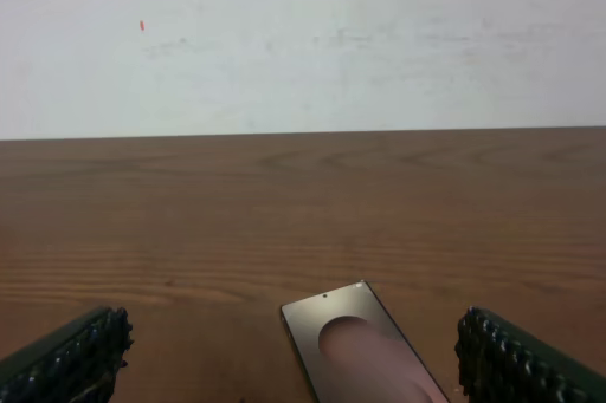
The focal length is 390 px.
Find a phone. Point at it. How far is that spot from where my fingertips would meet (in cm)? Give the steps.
Where the fingertips would meet: at (290, 328), depth: about 9.5 cm
Phone: at (363, 365), depth: about 25.6 cm
Forward = object depth - fingertip depth = 25.6 - 9.5 = 16.1 cm
Right of the fingertips: about 4.7 cm
Down from the fingertips: about 8.2 cm
Straight-line distance = sqrt(forward^2 + right^2 + down^2) = sqrt(16.1^2 + 4.7^2 + 8.2^2) = 18.7 cm
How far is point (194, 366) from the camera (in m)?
0.267
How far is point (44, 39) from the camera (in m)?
0.529
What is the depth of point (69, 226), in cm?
41.0
